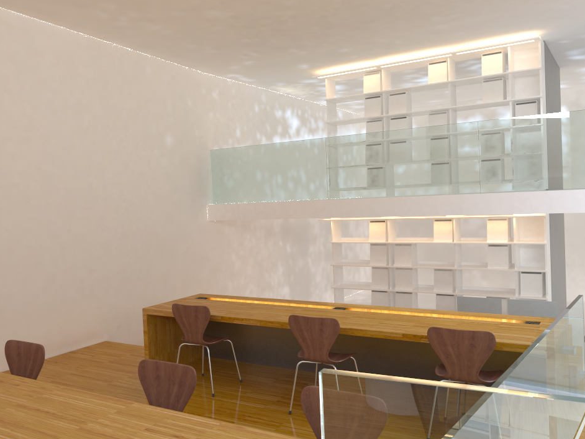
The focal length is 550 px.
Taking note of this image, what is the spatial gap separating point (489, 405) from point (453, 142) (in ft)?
17.6

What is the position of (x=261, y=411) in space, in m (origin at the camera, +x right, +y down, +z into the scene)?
(-0.22, 1.35, 3.90)

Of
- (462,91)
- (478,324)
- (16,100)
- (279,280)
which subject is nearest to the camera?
(478,324)

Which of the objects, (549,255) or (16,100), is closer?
(16,100)

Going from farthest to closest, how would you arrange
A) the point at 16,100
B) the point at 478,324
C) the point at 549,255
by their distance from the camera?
1. the point at 549,255
2. the point at 16,100
3. the point at 478,324

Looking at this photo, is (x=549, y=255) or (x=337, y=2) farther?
(x=549, y=255)

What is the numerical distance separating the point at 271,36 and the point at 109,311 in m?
3.62

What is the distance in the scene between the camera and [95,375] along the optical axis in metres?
4.88

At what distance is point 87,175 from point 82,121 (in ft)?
1.89

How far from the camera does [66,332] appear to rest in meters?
5.70

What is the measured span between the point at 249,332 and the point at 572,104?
8.04m

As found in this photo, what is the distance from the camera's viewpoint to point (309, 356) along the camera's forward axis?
3.76 meters

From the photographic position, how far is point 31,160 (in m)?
5.38

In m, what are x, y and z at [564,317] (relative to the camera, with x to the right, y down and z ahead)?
(1.52, 0.55, 3.11)

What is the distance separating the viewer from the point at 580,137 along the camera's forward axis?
5.37 meters

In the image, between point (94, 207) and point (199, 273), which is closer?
point (94, 207)

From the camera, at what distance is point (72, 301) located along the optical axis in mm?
5769

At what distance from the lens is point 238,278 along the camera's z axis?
8256 mm

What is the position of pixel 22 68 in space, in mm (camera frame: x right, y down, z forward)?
(-2630, -1465, 5311)

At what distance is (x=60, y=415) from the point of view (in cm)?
235

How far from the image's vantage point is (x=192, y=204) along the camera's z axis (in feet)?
24.3

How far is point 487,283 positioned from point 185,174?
671cm

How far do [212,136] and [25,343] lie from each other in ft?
16.1
